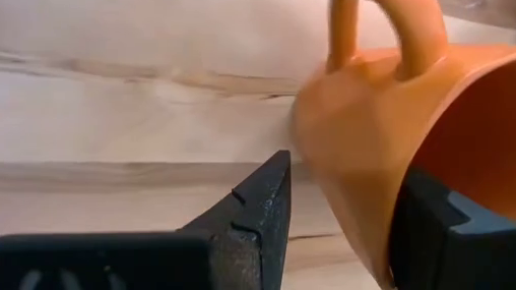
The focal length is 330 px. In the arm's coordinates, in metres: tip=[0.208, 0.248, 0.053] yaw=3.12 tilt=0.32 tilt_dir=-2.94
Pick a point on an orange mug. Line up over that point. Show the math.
Orange mug: at (420, 101)
Spot straight below the gripper: (334, 163)
Offset right in the image: about 0.008 m
Offset up in the image: about 0.028 m
Image right, in the arm's axes = (cos(yaw), sin(yaw)) = (cos(3.12), sin(3.12)) = (-1.000, 0.022)
Image up, in the arm's axes = (-sin(yaw), cos(yaw)) = (-0.022, -1.000)
Move = offset right * image right + offset up * image up = 0.008 * (-1.000, 0.022) + 0.028 * (-0.022, -1.000) = (-0.009, -0.028) m
New position = tip + move = (0.208, 0.248) + (-0.009, -0.028) = (0.199, 0.220) m
Distance to move = sqrt((-0.009)^2 + (-0.028)^2) = 0.029 m
Lined up already (within 0.02 m)? 0.029 >= 0.02, so no
